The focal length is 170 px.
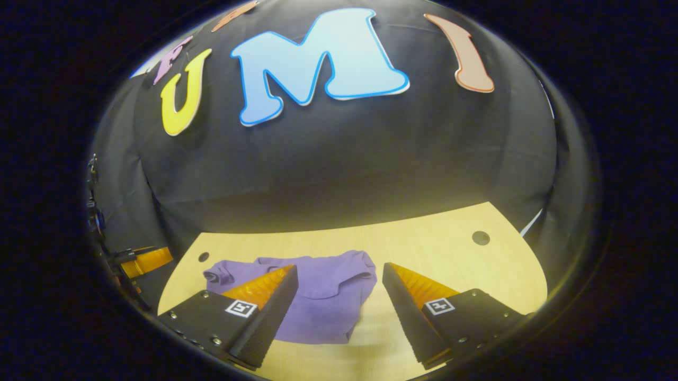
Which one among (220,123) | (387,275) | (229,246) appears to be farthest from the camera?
(229,246)

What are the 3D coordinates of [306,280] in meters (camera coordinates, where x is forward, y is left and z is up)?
(0.318, 0.071, -0.206)

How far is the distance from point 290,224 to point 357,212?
204mm

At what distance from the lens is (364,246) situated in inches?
15.96

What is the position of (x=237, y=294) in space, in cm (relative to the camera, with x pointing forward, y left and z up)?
(7.8, 6.7, -7.4)

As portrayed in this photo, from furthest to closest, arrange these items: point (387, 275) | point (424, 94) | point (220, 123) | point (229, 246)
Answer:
point (229, 246)
point (220, 123)
point (424, 94)
point (387, 275)

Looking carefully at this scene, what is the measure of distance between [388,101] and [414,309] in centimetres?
35.2

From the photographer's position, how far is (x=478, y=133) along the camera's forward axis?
0.29 metres

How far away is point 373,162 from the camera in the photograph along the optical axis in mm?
362

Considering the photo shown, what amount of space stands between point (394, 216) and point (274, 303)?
1.384ft

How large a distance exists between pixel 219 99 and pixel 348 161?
1.252ft

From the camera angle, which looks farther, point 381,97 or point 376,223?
point 376,223

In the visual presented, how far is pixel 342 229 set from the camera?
0.48 m

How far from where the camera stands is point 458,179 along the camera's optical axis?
37.6 centimetres

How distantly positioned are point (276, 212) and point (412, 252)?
38.0 centimetres

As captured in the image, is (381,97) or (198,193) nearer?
(381,97)

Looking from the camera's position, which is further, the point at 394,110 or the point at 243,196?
the point at 243,196

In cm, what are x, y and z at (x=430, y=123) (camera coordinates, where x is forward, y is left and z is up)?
(29.7, -19.3, 17.3)

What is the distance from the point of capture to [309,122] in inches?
12.35

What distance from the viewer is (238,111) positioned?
301 millimetres

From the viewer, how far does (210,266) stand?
0.39 m

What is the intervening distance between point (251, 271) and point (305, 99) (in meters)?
0.46

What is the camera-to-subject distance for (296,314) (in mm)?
240
